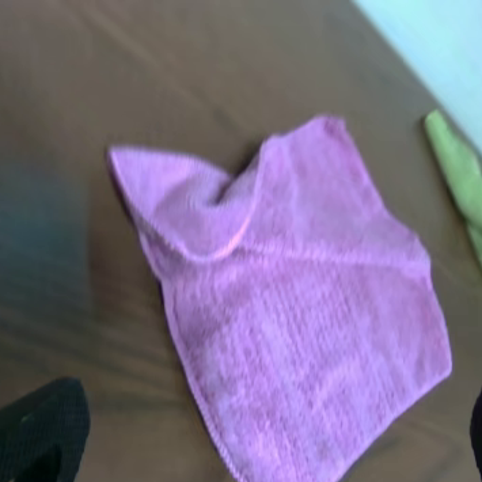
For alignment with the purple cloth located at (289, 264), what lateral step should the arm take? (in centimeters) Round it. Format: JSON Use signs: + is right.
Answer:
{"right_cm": 1}
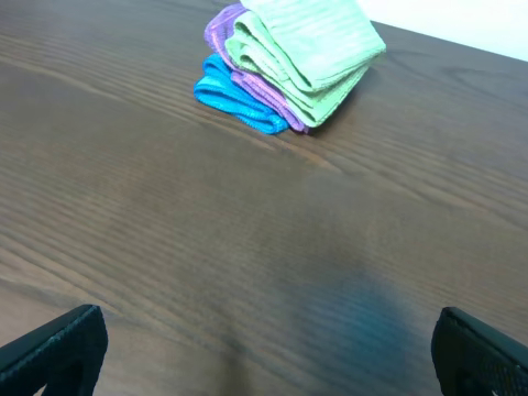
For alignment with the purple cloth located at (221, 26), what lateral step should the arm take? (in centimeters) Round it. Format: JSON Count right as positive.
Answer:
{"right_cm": -4}
